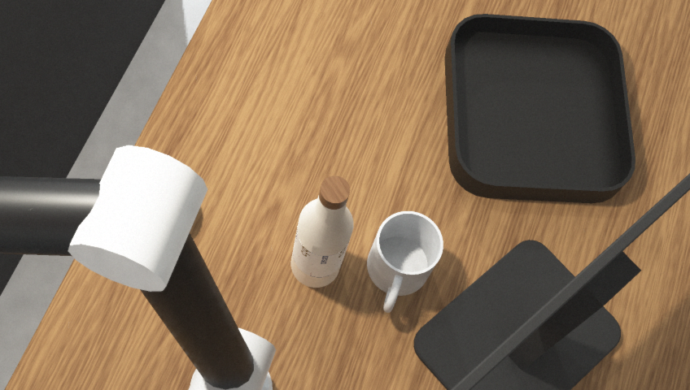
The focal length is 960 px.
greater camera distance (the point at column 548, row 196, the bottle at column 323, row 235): The point at column 548, row 196
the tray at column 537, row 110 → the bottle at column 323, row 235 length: 42.1 centimetres
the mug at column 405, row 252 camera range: 119.0 centimetres
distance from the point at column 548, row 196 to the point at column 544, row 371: 22.6 centimetres
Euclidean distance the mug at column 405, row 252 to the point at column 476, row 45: 32.4 centimetres
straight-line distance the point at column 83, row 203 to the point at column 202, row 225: 54.1 centimetres
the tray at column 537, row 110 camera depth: 129.2 centimetres
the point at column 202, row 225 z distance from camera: 117.8 centimetres
